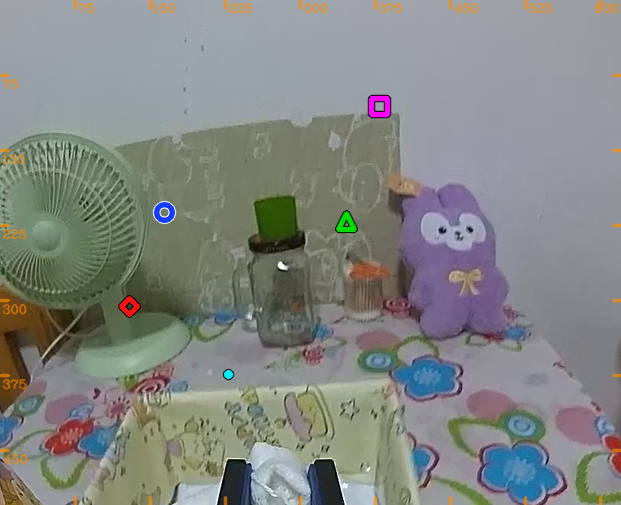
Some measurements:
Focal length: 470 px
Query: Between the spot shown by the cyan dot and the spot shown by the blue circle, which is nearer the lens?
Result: spot shown by the cyan dot
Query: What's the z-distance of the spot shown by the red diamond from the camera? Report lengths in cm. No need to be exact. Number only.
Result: 74
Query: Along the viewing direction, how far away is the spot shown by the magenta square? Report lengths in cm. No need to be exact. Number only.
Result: 66
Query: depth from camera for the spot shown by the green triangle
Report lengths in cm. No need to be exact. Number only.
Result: 71
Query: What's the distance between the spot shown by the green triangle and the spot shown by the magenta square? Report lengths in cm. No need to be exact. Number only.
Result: 18
